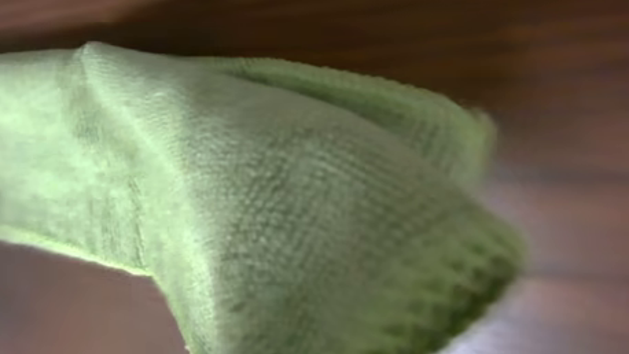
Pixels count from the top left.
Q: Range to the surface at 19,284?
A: 0.282 m.
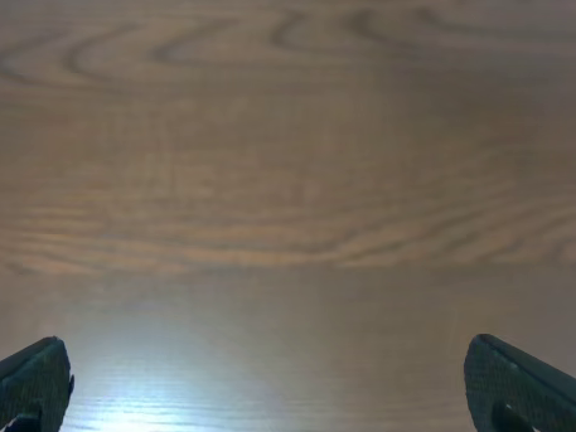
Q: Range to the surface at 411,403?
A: 0.401 m.
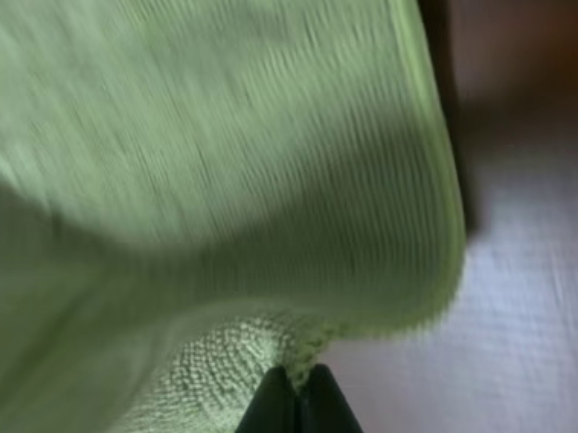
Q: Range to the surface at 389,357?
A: 0.140 m.
